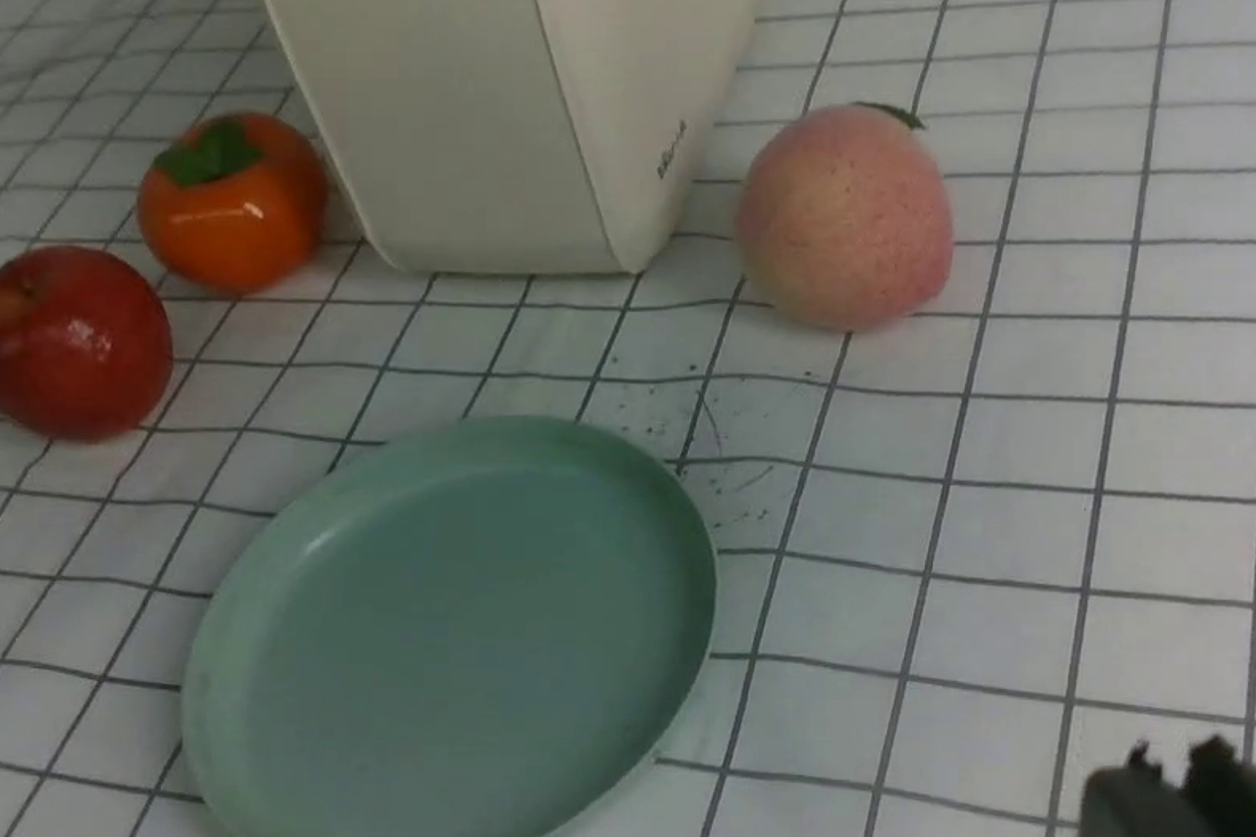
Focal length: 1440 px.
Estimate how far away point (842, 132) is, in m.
0.493
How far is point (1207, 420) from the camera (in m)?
0.468
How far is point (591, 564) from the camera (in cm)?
49.6
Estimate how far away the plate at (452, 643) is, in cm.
47.2
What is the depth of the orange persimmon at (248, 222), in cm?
64.6
